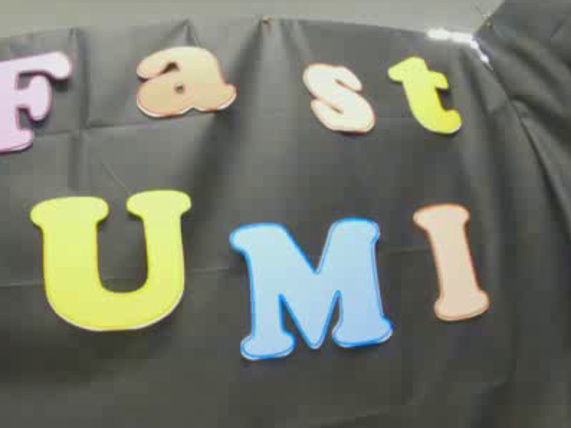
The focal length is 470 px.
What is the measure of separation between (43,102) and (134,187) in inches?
14.68

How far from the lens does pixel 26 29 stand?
2646 millimetres

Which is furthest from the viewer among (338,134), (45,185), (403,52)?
(403,52)

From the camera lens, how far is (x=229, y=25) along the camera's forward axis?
1313 mm

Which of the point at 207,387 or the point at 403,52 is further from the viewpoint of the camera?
the point at 403,52

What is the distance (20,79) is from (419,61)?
125.4cm

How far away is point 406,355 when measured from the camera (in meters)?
1.025

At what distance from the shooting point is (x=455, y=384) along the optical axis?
102.1 centimetres

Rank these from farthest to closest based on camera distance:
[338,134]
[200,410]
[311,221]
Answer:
1. [338,134]
2. [311,221]
3. [200,410]

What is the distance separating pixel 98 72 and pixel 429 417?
1289mm

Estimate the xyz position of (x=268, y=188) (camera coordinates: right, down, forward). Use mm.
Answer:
(-39, -66, 1095)

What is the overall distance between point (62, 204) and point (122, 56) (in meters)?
0.541

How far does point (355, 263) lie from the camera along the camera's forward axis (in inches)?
42.64

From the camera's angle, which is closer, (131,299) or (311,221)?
(131,299)

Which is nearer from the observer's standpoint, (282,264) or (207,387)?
(207,387)

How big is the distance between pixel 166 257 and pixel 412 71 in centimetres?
106.6

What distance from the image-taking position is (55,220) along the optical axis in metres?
0.910

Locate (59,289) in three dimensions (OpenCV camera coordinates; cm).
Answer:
(-46.4, 17.6, 85.3)

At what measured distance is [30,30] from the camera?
2.666 meters

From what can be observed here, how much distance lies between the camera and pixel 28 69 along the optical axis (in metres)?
1.074

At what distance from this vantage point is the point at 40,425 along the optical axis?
0.734 meters

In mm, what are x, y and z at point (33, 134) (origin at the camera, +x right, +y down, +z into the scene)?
(-596, -245, 996)

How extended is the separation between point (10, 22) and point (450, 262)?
10.023 feet
